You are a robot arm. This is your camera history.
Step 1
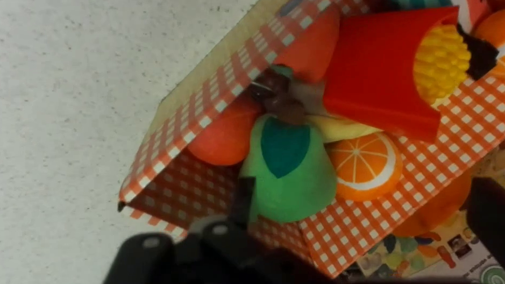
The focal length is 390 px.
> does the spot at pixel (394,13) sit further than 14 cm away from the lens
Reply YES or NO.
YES
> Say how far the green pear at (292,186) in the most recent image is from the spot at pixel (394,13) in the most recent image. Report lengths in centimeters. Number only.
12.2
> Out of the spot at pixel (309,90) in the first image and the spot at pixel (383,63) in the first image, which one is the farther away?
spot at pixel (309,90) in the first image
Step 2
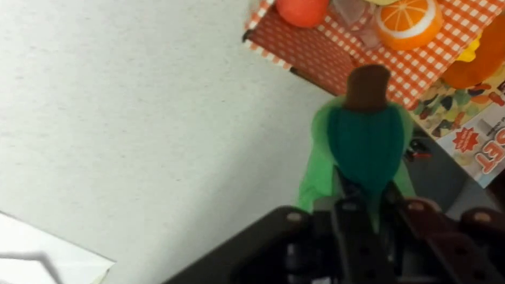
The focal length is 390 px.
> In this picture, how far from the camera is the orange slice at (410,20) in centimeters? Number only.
33.8
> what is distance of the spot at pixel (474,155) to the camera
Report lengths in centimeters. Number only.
38.7
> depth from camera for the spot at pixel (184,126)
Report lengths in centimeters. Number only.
43.8
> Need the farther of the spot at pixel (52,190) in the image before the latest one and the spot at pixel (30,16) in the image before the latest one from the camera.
spot at pixel (52,190) in the image before the latest one
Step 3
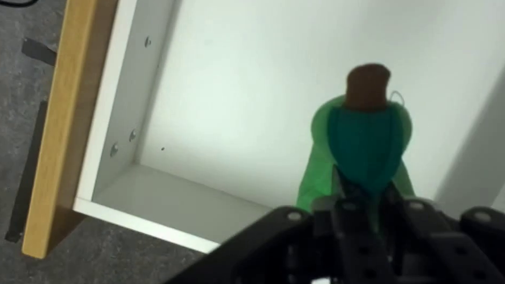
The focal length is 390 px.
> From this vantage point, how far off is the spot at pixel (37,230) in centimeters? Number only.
31.3
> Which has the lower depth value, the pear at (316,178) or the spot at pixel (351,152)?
spot at pixel (351,152)
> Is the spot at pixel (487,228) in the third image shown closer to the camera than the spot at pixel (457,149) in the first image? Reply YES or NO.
YES
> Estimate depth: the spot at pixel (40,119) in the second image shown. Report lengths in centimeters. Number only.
39.8
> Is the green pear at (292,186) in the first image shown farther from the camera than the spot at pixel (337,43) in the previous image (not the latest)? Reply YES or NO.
NO
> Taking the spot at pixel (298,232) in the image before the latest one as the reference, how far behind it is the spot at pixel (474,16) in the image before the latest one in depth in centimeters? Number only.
22.2
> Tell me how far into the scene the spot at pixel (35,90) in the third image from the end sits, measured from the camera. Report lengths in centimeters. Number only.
25.6
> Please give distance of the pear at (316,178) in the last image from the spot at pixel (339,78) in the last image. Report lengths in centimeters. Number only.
22.6
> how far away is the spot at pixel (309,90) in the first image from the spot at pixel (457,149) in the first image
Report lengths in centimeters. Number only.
11.8
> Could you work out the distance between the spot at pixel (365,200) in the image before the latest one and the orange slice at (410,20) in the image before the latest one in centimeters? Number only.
25.3
